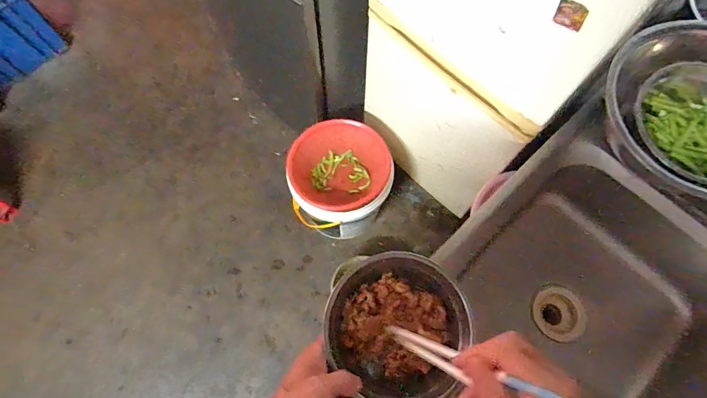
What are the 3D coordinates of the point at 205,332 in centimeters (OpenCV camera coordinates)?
(-53.1, 47.7, 137.5)

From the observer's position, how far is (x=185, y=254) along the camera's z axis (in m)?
1.51

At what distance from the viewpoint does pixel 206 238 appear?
1.51m

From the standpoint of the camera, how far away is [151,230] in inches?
60.85

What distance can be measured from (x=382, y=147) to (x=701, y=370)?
2.898 feet

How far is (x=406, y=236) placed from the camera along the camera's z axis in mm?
1527

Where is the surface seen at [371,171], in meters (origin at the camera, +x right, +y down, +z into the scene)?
(0.059, -0.089, 1.236)

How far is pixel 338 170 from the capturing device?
1301mm

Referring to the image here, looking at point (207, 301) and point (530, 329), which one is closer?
point (530, 329)

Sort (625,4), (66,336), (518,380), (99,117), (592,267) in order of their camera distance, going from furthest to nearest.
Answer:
(99,117), (66,336), (592,267), (625,4), (518,380)

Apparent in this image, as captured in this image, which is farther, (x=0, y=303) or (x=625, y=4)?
(x=0, y=303)

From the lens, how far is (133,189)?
5.380 feet

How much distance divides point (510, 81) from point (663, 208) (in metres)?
0.38

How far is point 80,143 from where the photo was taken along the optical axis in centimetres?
169.8

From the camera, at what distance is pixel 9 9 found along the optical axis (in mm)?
1537

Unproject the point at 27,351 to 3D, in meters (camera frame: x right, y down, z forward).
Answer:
(-1.167, 0.544, 1.374)

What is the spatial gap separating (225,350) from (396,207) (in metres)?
0.81

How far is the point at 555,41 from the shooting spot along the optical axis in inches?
25.12

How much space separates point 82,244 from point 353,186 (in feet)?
3.74

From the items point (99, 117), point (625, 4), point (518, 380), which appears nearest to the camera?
point (518, 380)

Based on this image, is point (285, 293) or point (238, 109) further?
point (238, 109)

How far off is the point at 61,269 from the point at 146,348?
19.54 inches

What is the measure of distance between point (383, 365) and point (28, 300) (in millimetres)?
1635
